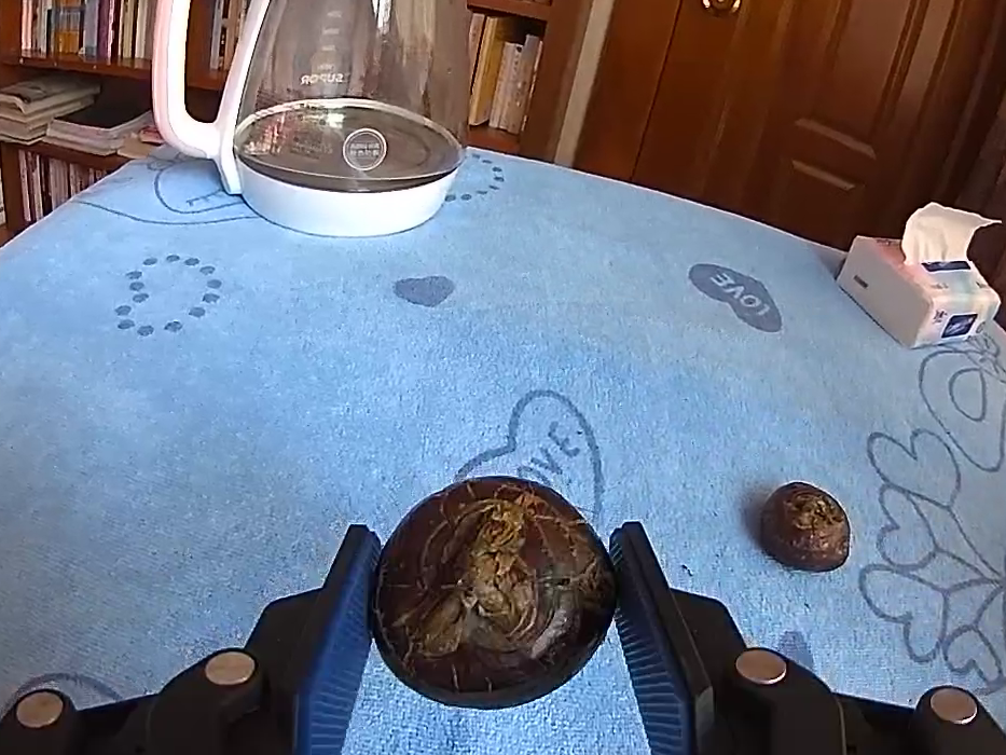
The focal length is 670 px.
Pulling the blue cloth at (133, 440) toward the side edge of the photo it's farthest from: right or left? Answer in JSON. -> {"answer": "right"}
Suppose a robot drags the blue cloth at (133, 440) a little to the right. Relative to the image, is that toward the centre or away from the centre? Answer in JSON. -> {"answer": "toward the centre"}
